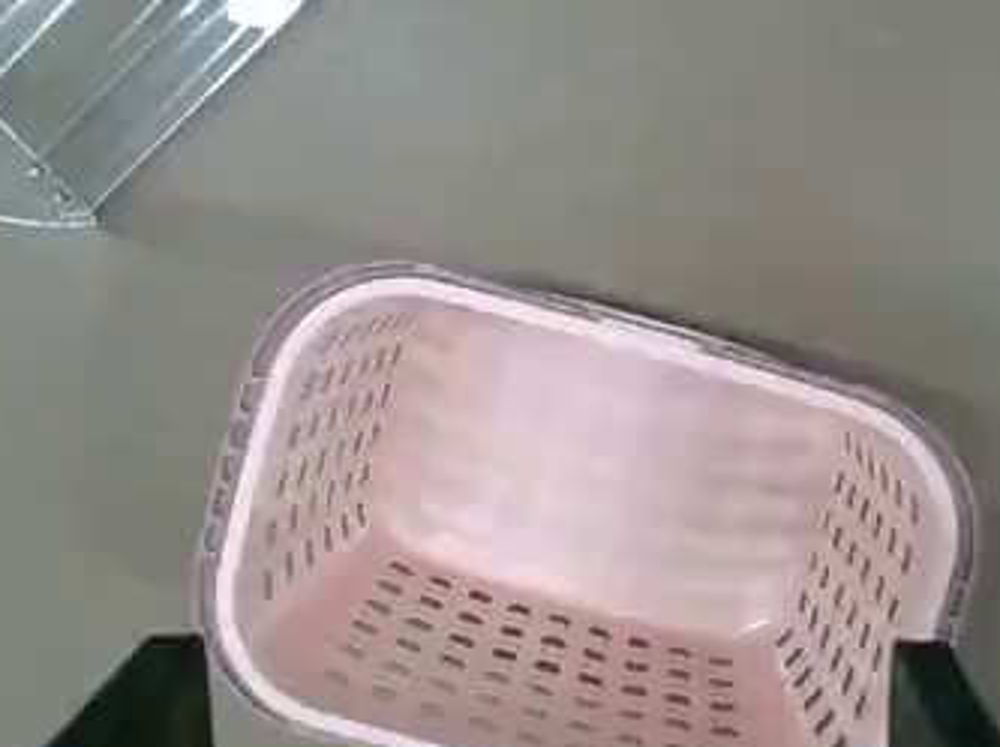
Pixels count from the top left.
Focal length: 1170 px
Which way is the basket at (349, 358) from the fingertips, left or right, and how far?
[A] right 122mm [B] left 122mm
[B] left 122mm
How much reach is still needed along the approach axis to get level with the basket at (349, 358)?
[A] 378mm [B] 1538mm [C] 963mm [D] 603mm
[A] 378mm
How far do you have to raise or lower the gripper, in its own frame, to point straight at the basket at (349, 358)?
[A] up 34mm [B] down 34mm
[B] down 34mm
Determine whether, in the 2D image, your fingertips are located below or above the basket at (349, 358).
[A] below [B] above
[A] below
